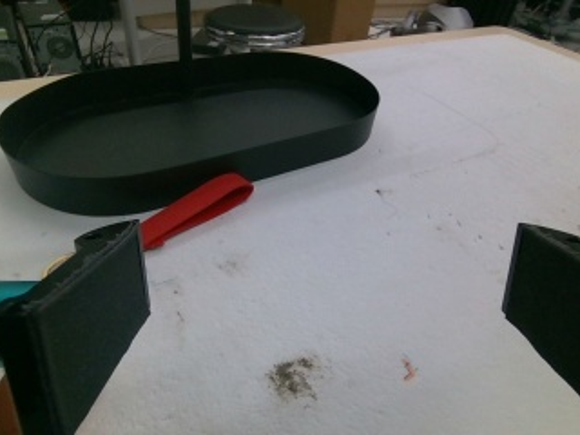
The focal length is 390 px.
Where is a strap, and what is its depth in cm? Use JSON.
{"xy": [223, 193], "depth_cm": 25.1}
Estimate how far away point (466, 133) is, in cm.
37.2
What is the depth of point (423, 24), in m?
2.23
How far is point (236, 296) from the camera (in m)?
0.21
